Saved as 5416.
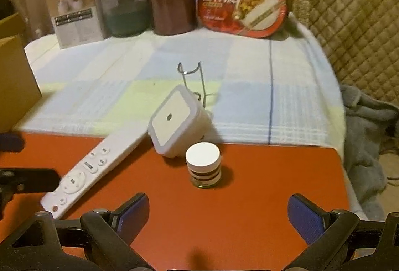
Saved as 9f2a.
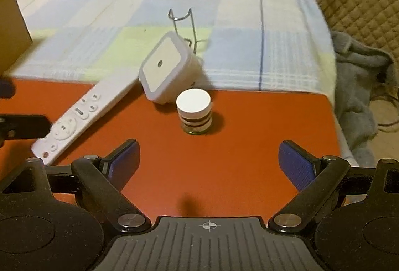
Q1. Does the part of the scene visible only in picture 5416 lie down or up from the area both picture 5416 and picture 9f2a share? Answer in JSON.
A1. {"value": "up"}

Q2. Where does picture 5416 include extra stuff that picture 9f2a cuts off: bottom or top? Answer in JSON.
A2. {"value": "top"}

